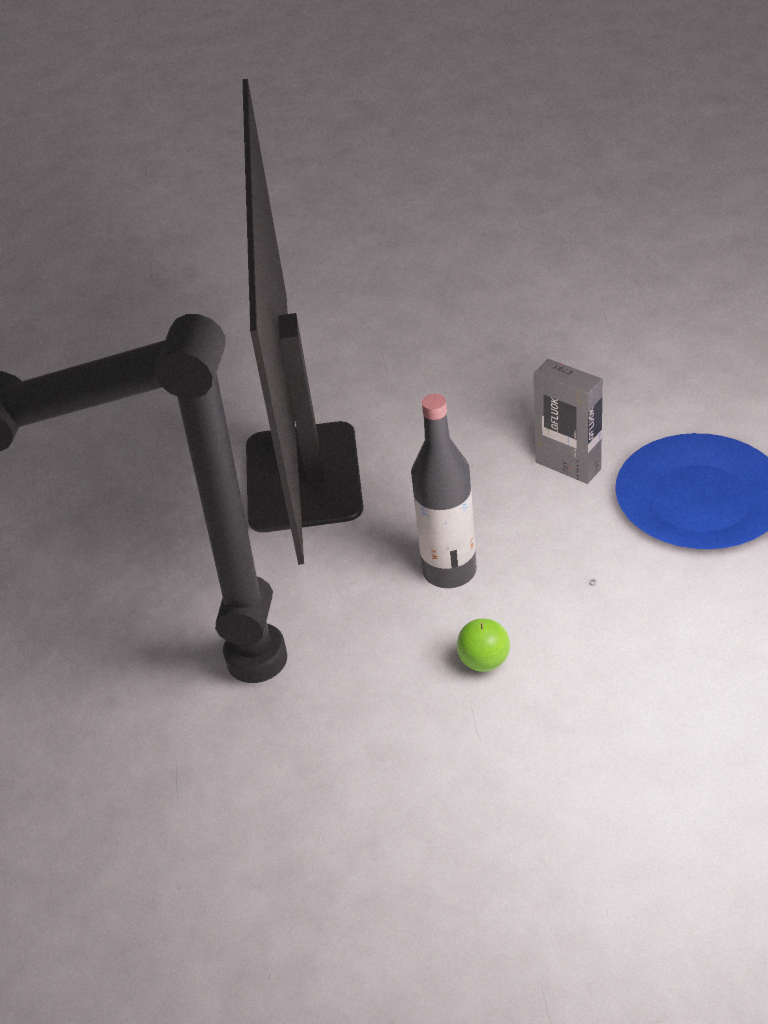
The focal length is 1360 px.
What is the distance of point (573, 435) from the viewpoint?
1.933 meters

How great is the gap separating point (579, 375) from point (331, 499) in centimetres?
40.3

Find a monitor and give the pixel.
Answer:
(287,391)

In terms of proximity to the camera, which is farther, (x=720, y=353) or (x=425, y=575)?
(x=720, y=353)

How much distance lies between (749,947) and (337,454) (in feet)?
3.110

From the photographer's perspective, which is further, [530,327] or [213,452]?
[530,327]

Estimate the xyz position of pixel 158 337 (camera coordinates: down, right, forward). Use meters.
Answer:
(-0.301, -0.390, 2.346)

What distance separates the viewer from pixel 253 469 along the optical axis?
2060 millimetres

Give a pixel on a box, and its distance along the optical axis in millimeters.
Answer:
(568, 420), 1920 millimeters

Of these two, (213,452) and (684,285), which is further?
(684,285)

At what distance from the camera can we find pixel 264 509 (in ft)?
6.543

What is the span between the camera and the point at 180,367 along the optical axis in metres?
1.414

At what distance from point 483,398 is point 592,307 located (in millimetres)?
292

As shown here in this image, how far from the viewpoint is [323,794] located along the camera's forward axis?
164.0 cm

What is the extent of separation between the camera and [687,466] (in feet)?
6.498

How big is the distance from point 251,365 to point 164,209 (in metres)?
0.558

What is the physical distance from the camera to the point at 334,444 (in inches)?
82.02

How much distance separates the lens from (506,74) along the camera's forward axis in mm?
2908

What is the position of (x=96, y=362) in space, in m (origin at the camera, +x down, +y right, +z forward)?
(-0.161, -0.309, 1.462)
